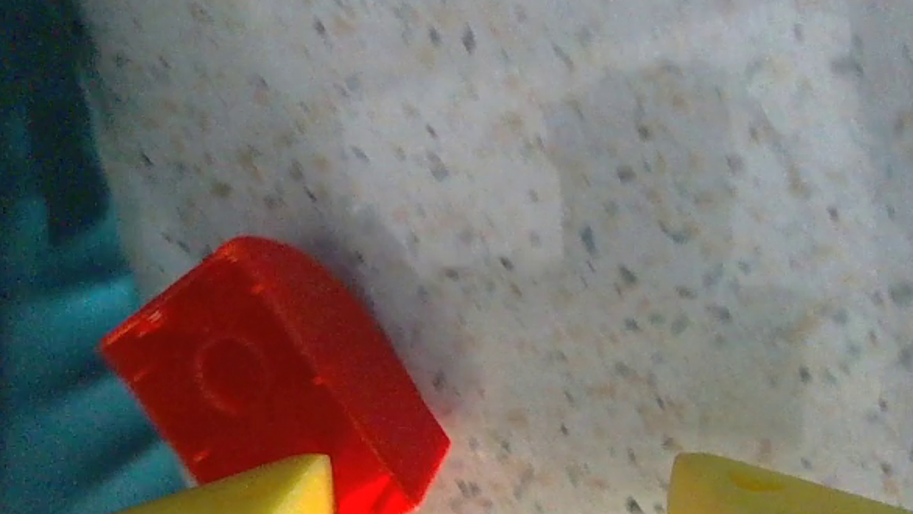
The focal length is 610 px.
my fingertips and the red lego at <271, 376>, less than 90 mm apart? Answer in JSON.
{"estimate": true}

